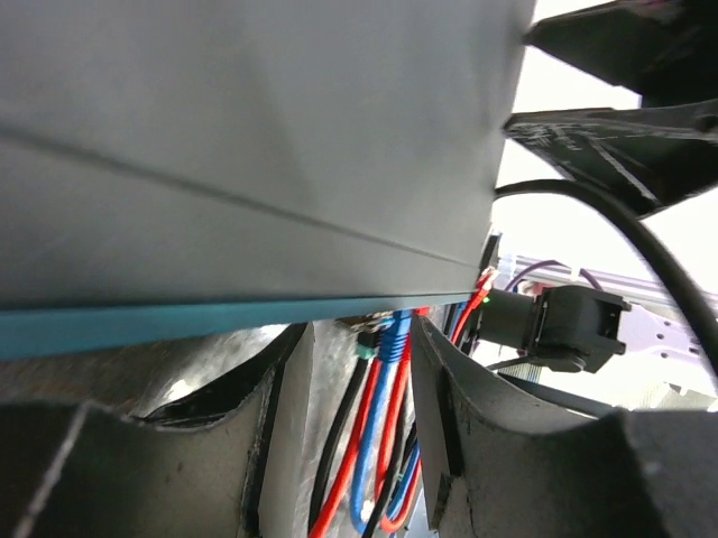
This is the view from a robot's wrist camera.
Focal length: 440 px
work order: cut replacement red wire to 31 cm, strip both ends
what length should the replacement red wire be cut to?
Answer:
31 cm
Given the surface at (159, 312) and the surface at (389, 83), return the one closer to the camera. Use a full sentence.
Answer:
In this photo, of the surface at (159, 312) and the surface at (389, 83), the one closer to the camera is the surface at (159, 312).
Say the depth of the point located at (387, 339). Use a full sentence.
Answer:
The camera sees the point located at (387, 339) at a depth of 19.4 cm.
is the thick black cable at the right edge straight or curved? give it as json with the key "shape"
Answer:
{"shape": "curved"}
Give me the range from the camera to the surface at (217, 367). Use a full sentence.
Answer:
The z-distance from the camera to the surface at (217, 367) is 13.6 cm.
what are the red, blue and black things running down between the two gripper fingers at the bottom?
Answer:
they're a bunch of insulated wires.
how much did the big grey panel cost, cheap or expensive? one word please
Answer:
unknown
